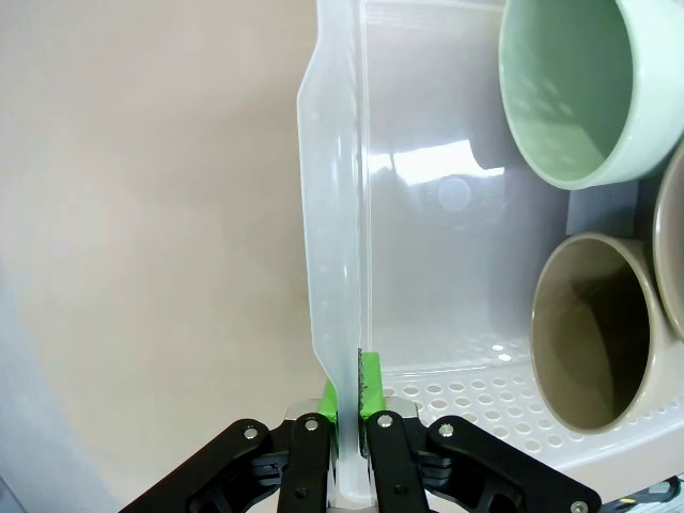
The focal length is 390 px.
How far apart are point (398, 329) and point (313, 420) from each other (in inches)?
3.84

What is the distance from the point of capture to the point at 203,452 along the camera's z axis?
0.089 meters

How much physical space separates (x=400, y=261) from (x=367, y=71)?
9.0cm

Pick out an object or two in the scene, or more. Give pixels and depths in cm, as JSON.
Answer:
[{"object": "basket wall", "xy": [332, 268], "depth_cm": 10.0}]

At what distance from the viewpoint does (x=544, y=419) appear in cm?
15.0

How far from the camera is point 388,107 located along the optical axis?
0.162m

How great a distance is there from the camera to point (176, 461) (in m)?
0.268

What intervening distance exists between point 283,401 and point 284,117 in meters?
0.170

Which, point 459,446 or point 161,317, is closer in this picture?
point 459,446

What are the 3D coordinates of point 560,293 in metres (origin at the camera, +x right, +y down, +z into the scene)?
(0.103, 0.015, 0.162)

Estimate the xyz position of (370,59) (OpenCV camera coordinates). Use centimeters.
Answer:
(1.3, -9.0, 15.7)

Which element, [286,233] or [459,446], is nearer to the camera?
[459,446]

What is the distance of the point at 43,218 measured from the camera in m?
0.210

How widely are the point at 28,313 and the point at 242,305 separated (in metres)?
0.197

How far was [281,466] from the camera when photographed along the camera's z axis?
95 mm

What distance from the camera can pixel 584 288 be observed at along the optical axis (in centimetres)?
16.0

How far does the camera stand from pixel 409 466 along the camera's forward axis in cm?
8.3
